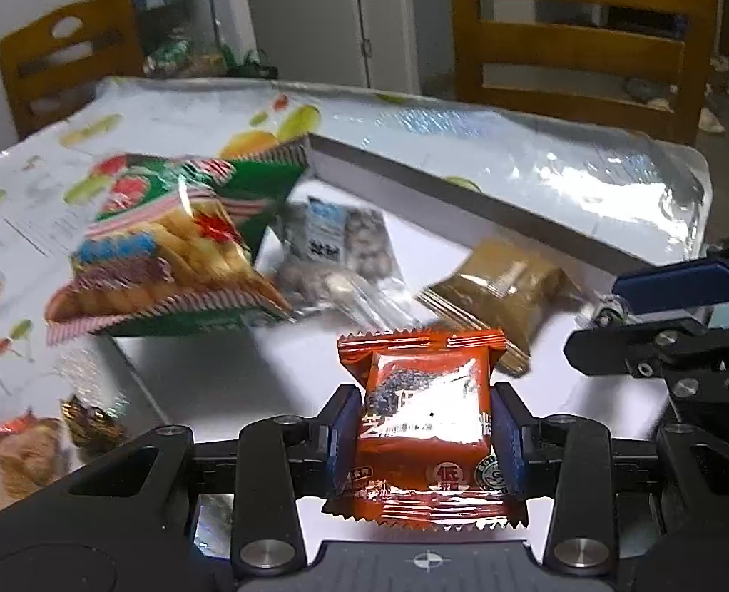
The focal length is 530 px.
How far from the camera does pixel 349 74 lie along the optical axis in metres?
2.606

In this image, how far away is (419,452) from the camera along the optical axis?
13.1cm

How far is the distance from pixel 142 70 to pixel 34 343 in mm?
1140

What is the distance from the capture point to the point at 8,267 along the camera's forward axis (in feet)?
1.257

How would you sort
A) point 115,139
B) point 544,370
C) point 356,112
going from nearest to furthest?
point 544,370 < point 356,112 < point 115,139

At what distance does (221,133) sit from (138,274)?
329 mm

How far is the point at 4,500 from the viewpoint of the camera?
0.164m

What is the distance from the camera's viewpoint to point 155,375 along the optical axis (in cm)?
26.2

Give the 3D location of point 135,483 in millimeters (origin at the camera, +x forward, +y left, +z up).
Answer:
(85, 41, -33)

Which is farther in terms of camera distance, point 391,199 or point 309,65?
point 309,65

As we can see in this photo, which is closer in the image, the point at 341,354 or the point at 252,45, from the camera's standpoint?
the point at 341,354

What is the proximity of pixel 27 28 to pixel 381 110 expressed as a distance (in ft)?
4.131

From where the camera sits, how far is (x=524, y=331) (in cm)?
22.7

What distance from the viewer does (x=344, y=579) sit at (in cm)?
5.7

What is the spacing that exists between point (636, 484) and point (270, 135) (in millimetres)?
441

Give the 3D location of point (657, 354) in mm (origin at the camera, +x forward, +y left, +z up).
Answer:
(139, -85, -18)

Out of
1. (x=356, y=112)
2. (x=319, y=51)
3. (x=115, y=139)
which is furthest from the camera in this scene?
(x=319, y=51)

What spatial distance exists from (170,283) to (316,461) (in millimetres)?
134

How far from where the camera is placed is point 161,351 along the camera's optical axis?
0.275 meters

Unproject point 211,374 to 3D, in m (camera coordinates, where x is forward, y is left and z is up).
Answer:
(0.258, 0.077, -0.039)

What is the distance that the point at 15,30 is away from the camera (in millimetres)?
1090

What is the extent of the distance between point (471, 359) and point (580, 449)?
6.6 centimetres

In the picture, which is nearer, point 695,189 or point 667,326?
point 667,326
